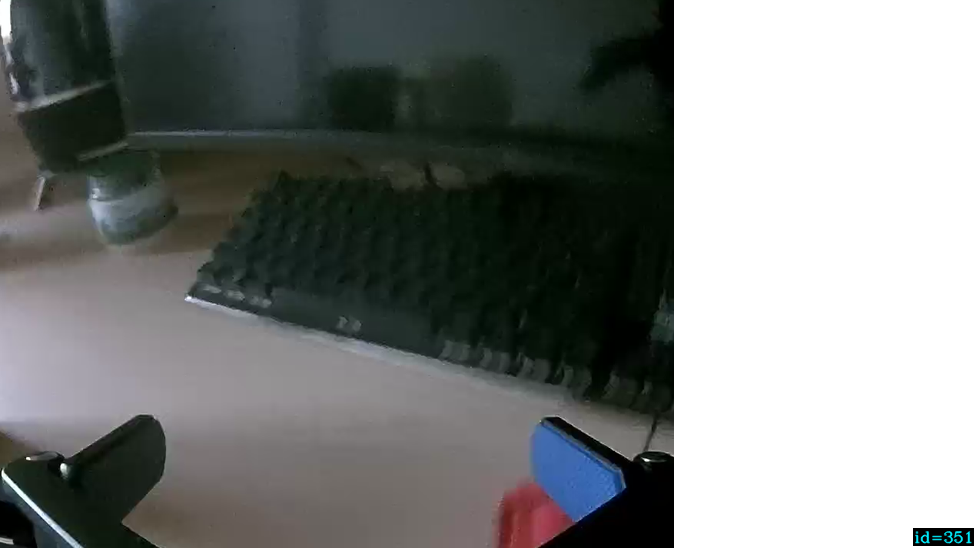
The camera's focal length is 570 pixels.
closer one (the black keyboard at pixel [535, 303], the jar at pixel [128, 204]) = black keyboard
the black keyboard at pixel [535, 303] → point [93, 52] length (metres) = 0.441
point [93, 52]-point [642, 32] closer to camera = point [642, 32]
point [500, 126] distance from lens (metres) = 0.343
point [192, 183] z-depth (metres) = 0.601
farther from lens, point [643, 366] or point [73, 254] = point [73, 254]
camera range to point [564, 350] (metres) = 0.299
